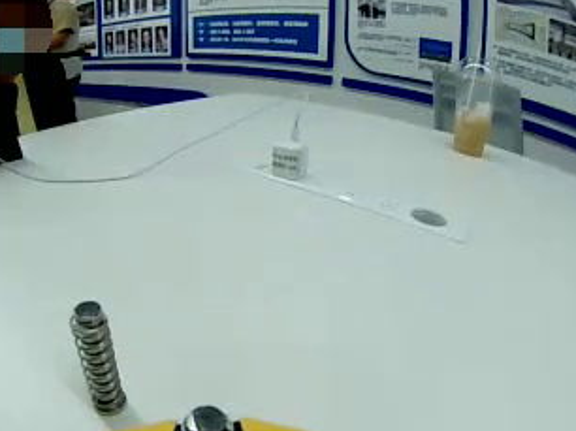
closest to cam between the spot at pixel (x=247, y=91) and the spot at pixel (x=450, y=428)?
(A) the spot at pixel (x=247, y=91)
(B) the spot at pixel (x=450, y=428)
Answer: B
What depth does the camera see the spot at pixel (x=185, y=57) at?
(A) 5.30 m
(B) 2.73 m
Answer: B
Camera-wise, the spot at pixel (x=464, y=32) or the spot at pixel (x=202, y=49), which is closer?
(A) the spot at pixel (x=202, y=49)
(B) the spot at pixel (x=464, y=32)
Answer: B
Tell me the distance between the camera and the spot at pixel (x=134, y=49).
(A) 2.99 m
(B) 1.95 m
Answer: A
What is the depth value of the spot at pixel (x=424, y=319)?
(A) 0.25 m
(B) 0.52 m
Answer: A
